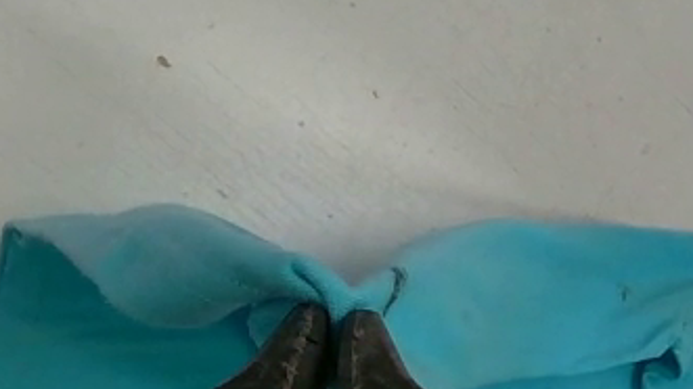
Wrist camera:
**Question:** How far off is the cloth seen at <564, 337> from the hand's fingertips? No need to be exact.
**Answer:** 29 cm

